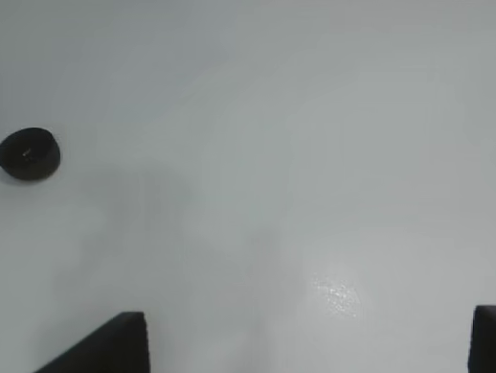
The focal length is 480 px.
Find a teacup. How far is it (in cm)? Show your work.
Pixel: (28, 153)
Endpoints: (9, 134), (50, 174)
Span in the image = sqrt((50 - 9)^2 + (174 - 134)^2) = 57 px
Real span ≈ 5.0 cm
Distance = focal length * real span / span in the image = 480 * 5.0 / 57 = 42.1 cm
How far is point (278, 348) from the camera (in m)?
0.349
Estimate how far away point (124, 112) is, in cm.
45.2
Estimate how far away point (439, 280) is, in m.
0.380
